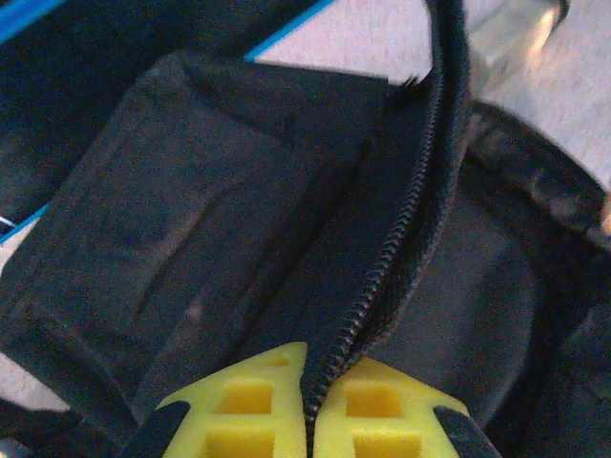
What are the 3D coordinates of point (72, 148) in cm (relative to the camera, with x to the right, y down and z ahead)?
(-26.5, -9.1, 41.8)

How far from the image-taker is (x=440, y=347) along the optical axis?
241mm

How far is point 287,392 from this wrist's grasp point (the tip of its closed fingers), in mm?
26

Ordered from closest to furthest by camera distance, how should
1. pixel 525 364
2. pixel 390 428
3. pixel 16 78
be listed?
pixel 390 428 < pixel 525 364 < pixel 16 78

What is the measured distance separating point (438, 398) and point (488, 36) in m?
0.352

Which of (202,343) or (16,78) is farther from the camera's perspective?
(16,78)

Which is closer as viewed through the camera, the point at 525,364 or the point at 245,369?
the point at 245,369

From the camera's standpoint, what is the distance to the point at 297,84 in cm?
29.7

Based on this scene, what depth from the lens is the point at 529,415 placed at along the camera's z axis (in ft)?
0.735

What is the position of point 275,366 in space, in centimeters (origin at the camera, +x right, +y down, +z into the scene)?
(-0.6, 2.9, 7.8)

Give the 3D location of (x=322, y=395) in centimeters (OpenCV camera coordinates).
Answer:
(0.3, 2.9, 6.4)

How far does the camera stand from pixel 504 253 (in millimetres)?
269

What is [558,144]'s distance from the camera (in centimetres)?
31.2

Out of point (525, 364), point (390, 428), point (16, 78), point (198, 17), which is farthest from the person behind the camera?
point (198, 17)

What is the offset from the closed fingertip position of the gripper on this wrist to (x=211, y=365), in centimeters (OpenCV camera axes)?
(-6.2, 5.4, 14.5)

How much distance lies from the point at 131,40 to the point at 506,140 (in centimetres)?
37.0

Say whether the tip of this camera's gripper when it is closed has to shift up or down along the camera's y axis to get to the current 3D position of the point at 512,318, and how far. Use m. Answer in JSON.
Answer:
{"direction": "down", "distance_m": 0.027}

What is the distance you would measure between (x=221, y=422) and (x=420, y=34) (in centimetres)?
44.2

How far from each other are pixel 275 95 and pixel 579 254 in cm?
25.5

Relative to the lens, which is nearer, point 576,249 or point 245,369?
point 245,369

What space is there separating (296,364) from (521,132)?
25.9 cm

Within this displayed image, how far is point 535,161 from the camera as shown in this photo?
0.260m

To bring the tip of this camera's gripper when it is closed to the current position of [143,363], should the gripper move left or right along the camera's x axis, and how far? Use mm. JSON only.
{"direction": "left", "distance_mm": 110}

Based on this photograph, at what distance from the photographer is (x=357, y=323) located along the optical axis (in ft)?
0.218

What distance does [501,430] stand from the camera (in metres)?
0.221

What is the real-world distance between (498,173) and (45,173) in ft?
1.522

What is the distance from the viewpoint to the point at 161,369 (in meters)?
0.242
